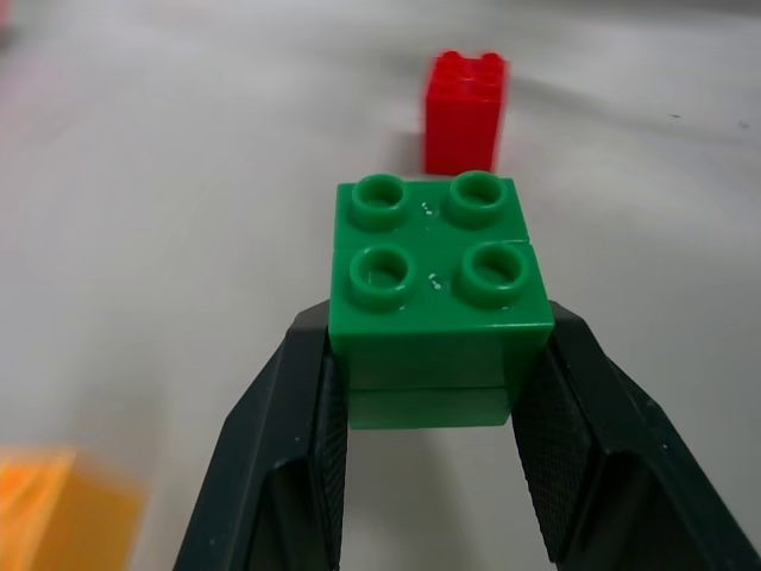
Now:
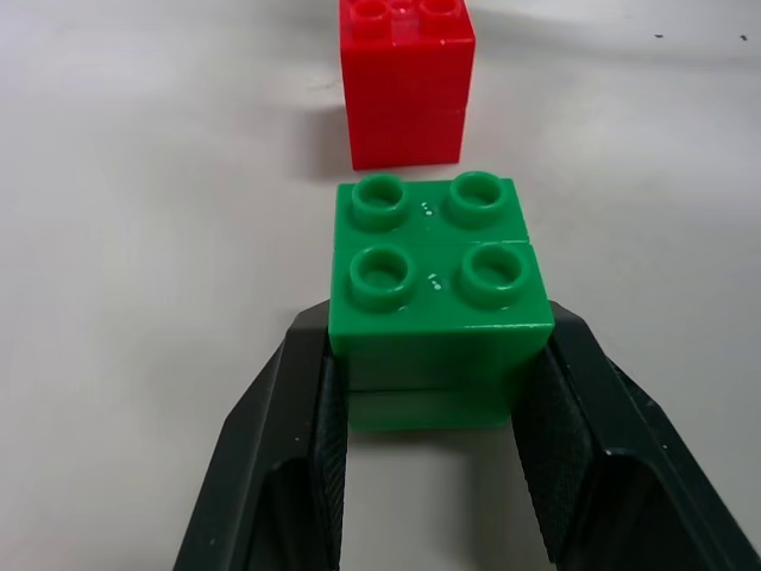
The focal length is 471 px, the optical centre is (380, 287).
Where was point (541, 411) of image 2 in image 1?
on the gripper
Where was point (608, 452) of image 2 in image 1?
on the gripper
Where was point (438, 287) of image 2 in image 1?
moved
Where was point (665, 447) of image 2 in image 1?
on the gripper
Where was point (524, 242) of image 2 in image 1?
on the gripper
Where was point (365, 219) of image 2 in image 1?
on the gripper
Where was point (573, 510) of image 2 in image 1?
on the gripper
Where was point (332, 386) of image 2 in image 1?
on the gripper
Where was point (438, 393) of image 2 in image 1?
on the gripper
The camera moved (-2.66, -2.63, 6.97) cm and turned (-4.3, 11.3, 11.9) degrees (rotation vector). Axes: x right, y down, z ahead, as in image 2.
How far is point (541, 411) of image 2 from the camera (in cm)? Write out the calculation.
Same point in image 1: it moves with the camera, so can't triangulate
Estimated depth ~ 7.3 cm
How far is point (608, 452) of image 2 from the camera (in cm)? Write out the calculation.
Same point in image 1: it moves with the camera, so can't triangulate
Estimated depth ~ 5.7 cm
